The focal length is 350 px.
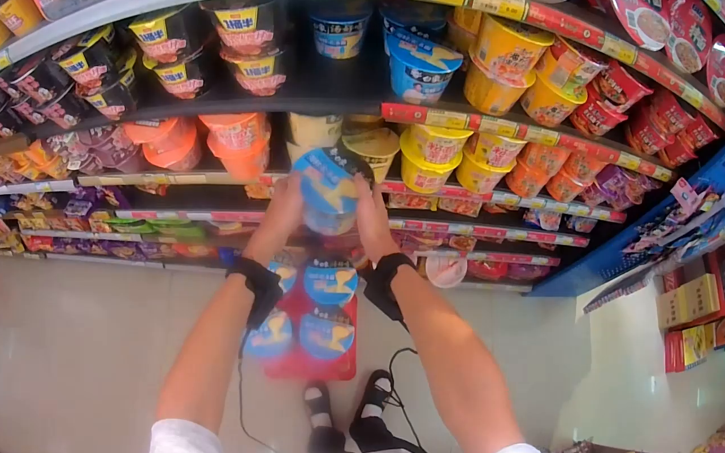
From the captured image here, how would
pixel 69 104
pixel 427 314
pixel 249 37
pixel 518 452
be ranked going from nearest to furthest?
pixel 518 452 < pixel 427 314 < pixel 249 37 < pixel 69 104

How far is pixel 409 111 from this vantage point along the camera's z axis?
2.090 ft

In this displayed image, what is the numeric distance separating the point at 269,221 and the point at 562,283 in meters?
1.653

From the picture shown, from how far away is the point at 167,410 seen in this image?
0.779ft

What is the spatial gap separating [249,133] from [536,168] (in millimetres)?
674

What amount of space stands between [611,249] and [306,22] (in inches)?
53.18

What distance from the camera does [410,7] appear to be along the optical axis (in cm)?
64.0

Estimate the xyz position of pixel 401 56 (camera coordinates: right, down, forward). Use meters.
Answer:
(0.076, -0.290, 0.541)

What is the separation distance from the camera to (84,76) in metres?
0.449

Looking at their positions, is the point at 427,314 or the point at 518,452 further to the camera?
the point at 427,314

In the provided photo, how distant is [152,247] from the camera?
134.2 cm

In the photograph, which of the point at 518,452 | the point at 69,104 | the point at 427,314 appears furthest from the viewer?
the point at 69,104

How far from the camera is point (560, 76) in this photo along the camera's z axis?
1.706 feet

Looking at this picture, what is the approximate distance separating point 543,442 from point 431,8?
6.360ft

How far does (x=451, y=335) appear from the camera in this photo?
32.2 centimetres

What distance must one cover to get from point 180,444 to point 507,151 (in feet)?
2.507

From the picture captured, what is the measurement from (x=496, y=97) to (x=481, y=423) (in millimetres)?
547

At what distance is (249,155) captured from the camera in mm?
735

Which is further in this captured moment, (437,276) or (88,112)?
(437,276)

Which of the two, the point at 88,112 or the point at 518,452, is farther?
the point at 88,112

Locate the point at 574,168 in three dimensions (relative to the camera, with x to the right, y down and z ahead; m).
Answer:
(0.572, -0.165, 0.795)

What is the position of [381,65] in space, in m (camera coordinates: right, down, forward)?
(0.050, -0.338, 0.677)

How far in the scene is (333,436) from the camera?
117.0 cm
